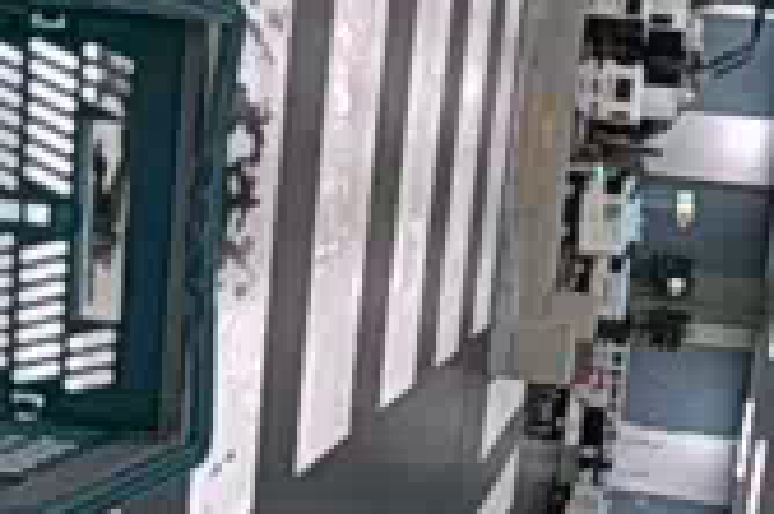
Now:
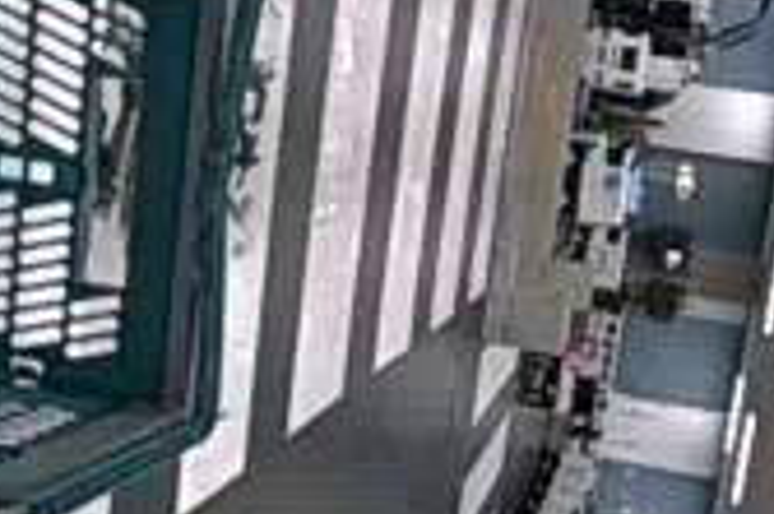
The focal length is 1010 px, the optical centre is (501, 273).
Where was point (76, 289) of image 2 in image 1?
[73, 324]
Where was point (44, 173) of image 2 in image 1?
[39, 214]
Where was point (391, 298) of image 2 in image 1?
[395, 335]
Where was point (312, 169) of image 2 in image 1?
[311, 207]
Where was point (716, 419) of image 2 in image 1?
[726, 445]
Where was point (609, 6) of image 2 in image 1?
[602, 38]
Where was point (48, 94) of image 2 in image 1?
[42, 139]
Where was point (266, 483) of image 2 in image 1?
out of view
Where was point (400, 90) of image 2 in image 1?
[397, 128]
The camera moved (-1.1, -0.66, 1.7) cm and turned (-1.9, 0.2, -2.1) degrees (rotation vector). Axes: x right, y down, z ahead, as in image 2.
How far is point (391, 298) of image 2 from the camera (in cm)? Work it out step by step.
In image 1: (395, 335)
Lens distortion: small
With the camera's turn undone = (395, 335) rotated by (1.9, -0.2, 2.1) degrees = (390, 297)
Shift in x = 390 - 391 = -1 px, too small to triangulate
Depth by eye ≈ 427.7 cm
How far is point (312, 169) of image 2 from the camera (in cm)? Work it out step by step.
In image 1: (311, 207)
Lens distortion: small
With the camera's turn undone = (311, 207) rotated by (1.9, -0.2, 2.1) degrees = (310, 166)
Shift in y = 166 - 169 = -3 px, too small to triangulate
Depth by eye ≈ 307.1 cm
